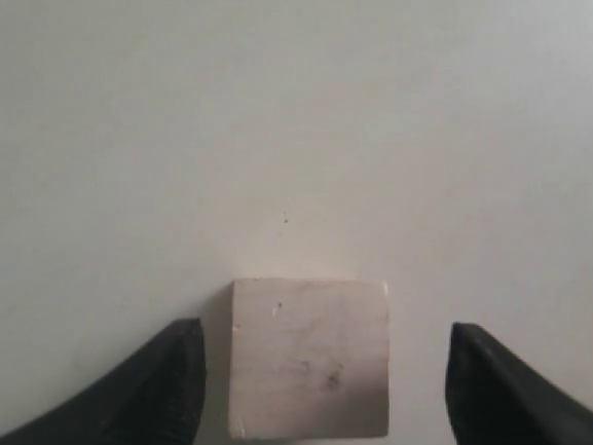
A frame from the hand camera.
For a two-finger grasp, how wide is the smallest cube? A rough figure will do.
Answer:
The span of the smallest cube from edge to edge is 4 cm.
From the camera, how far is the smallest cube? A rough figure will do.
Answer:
The distance from the camera to the smallest cube is 12 cm.
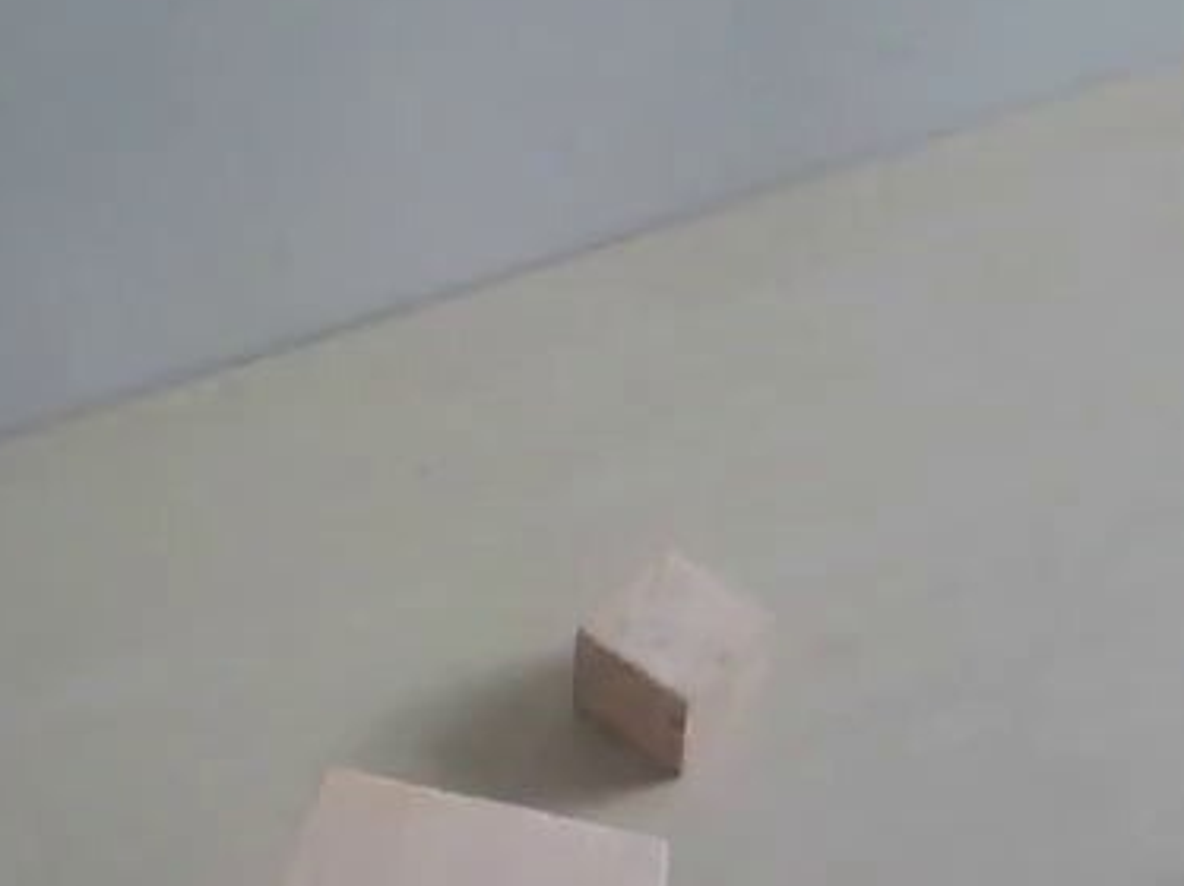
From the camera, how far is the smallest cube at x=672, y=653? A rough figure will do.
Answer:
The distance from the camera to the smallest cube at x=672, y=653 is 42 cm.
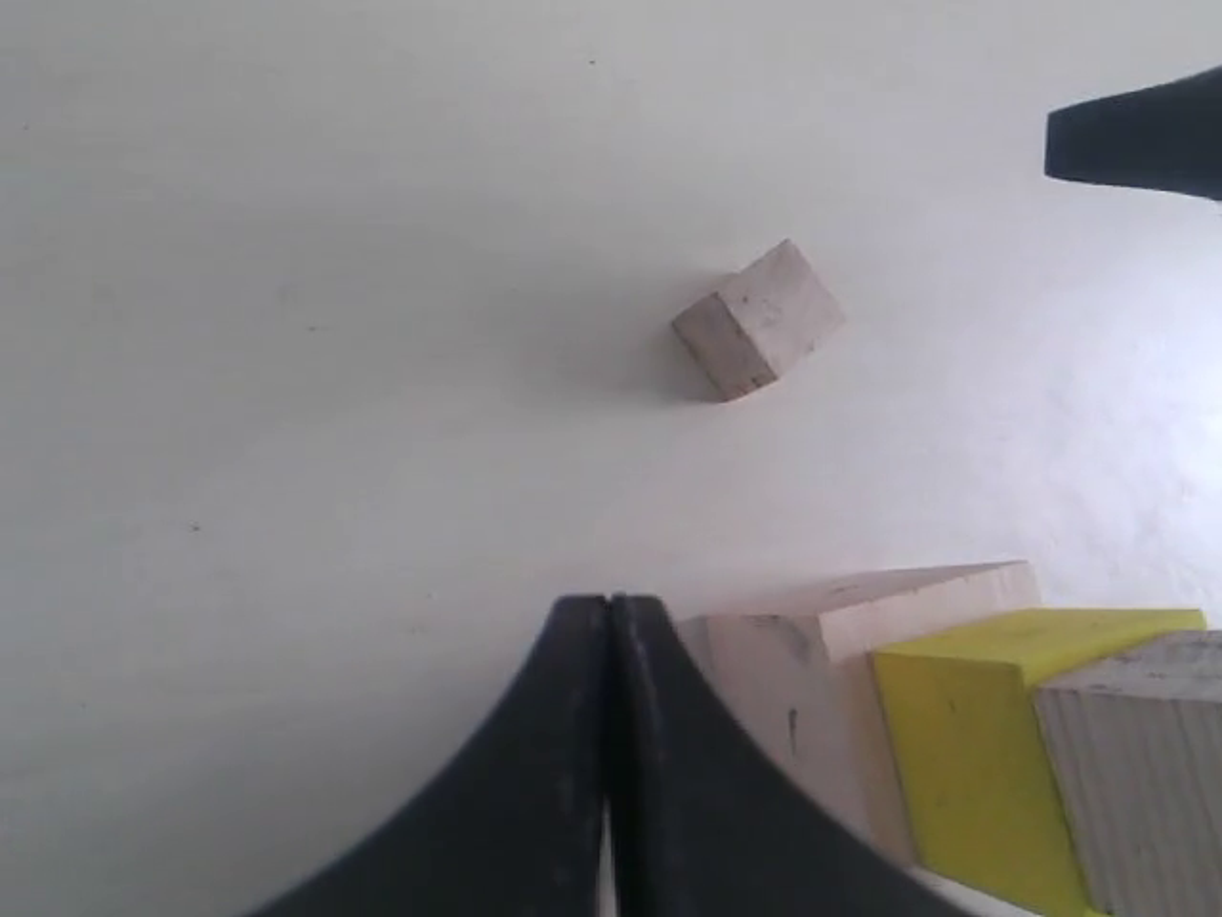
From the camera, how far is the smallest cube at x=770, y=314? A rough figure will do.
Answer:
The distance from the camera to the smallest cube at x=770, y=314 is 33 cm.
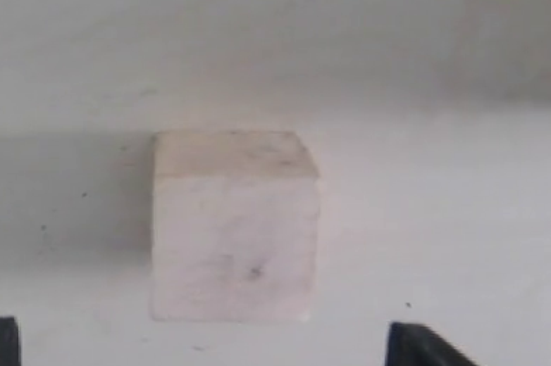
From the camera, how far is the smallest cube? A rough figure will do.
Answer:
The distance from the camera to the smallest cube is 16 cm.
